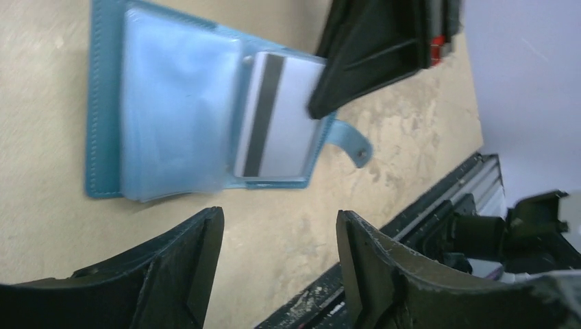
Query: Sorting the image centre and the card holder seen at (202,127) by x ascending, which comes first, the object or the centre?
Result: The object
Query: Suppose a robot drags the card holder seen at (202,127) a little to the right. Relative to the image, is that away from the centre or toward the centre?
Result: Toward the centre
